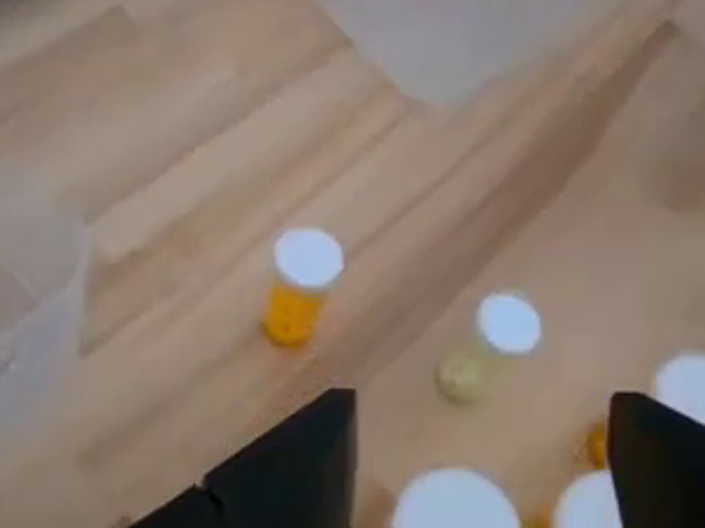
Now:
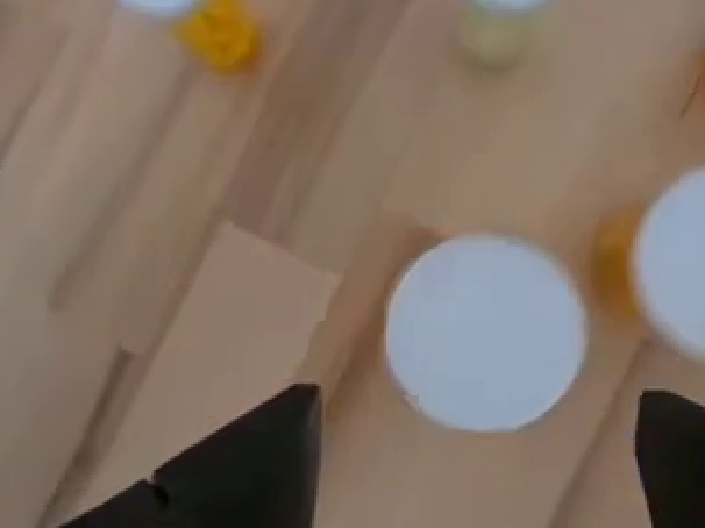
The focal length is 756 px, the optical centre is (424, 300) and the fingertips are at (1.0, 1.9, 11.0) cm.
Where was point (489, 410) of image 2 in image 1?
out of view
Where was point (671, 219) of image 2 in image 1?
[579, 498]
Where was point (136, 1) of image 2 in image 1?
[290, 276]
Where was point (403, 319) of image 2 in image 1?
[410, 512]
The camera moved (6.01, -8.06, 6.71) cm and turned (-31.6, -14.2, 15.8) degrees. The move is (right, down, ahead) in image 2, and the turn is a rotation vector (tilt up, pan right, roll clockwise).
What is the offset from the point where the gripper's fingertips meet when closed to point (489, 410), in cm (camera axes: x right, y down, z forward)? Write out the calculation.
Same point in image 1: out of view, so can't triangulate
Depth by eye ≈ 16.9 cm
Right of the camera = (x - centre x) * depth / focal length = (489 - 424) * 16.9 / 756 = 1.5 cm
Down from the camera = (y - centre y) * depth / focal length = (410 - 300) * 16.9 / 756 = 2.5 cm
Offset = (right, down, depth) - fingertips = (1.5, 2.5, 16.9) - (1.0, 1.9, 11.0) = (0.5, 0.6, 5.9) cm
If I closed now, would that point be between the fingertips? no
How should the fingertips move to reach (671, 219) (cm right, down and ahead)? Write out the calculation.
Same point in image 1: (579, 498)
Lens distortion: small
Corrected for the turn = (579, 498) rotated by (31.6, 14.2, -15.8) degrees = (793, -15)
Disparity in y = -15 - 219 = -234 px
Pixels from centre = -15 - 300 = -315 px
Depth = (focal length * move down - pixels from centre * move ahead) / disparity = (756 * (-8.06) - (-315) * 6.71) / (-234) = (-6093.36 - (-2113.65)) / (-234) = -3979.71 / (-234) = 17.0 cm
Right of the camera = (x - centre x) * depth / focal length = (671 - 424) * 17.0 / 756 = 5.6 cm
Down from the camera = (y - centre y) * depth / focal length = (219 - 300) * 17.0 / 756 = -1.8 cm
Offset = (right, down, depth) - fingertips = (5.6, -1.8, 17.0) - (1.0, 1.9, 11.0) = (4.6, -3.7, 6.0) cm
If I closed now, would that point be between the fingertips? no
